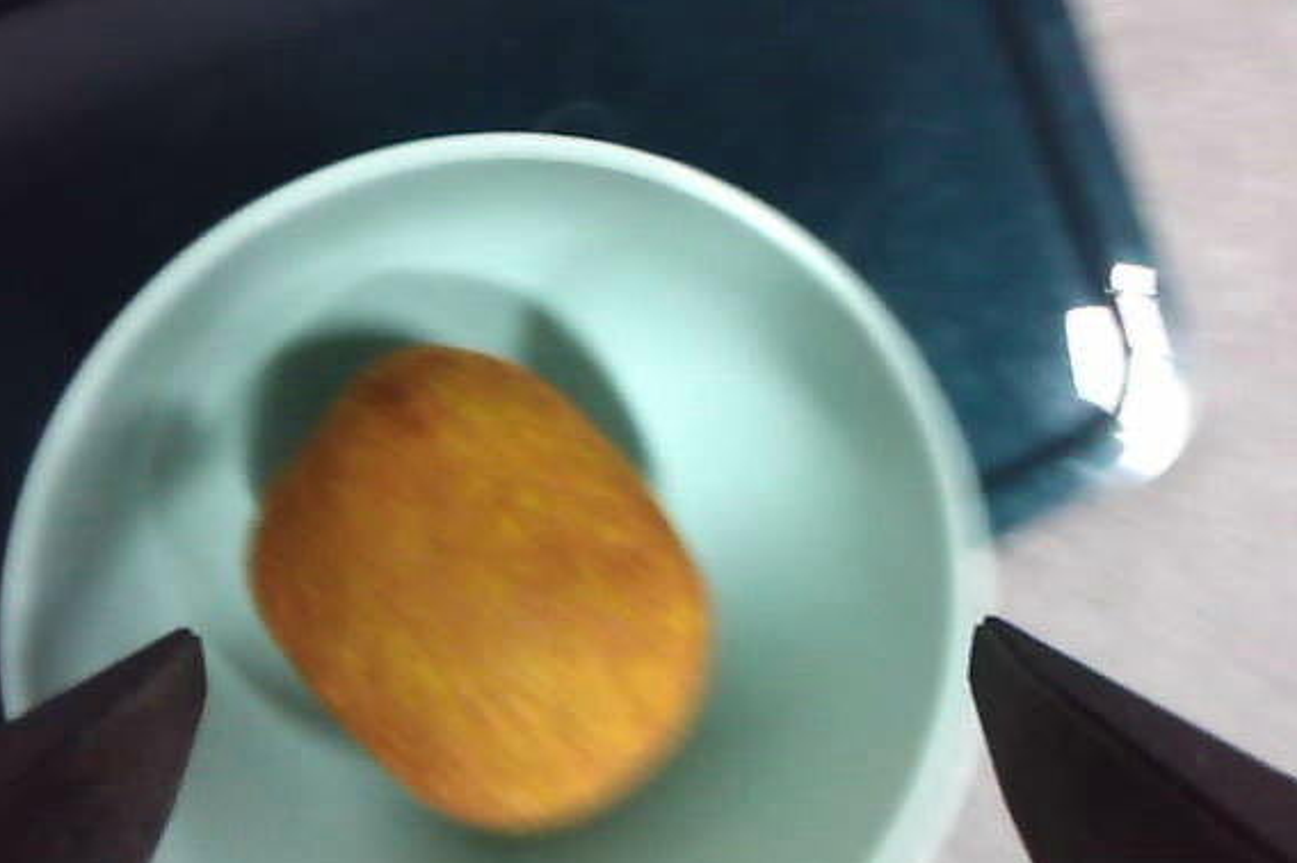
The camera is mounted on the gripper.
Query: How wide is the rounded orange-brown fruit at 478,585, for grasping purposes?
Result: 70 millimeters
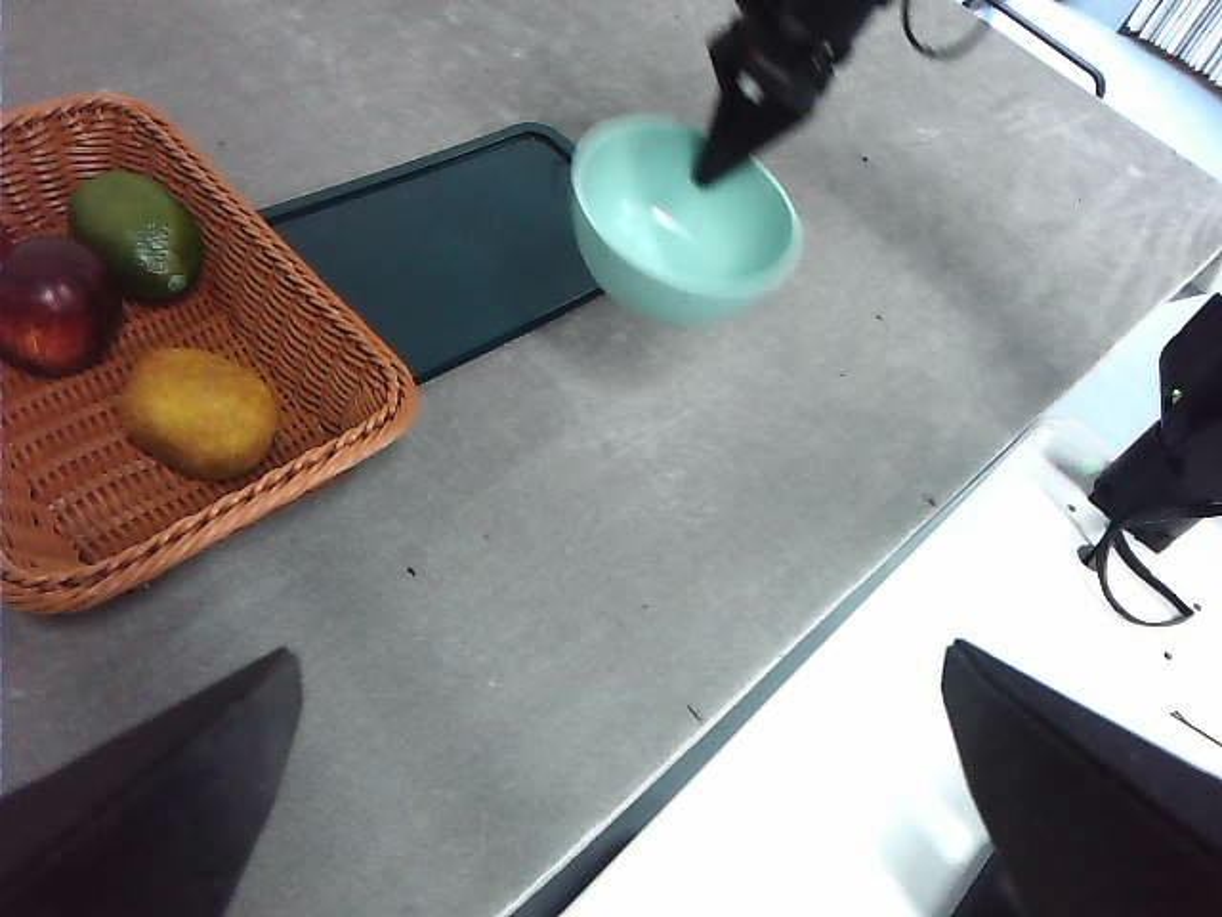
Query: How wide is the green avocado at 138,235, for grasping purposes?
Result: 49 millimeters
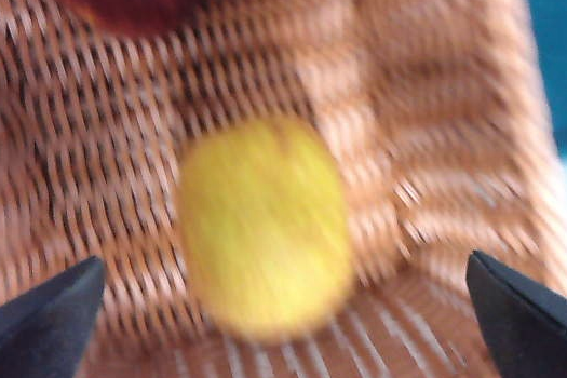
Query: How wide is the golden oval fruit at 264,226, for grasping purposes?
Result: 53 millimeters
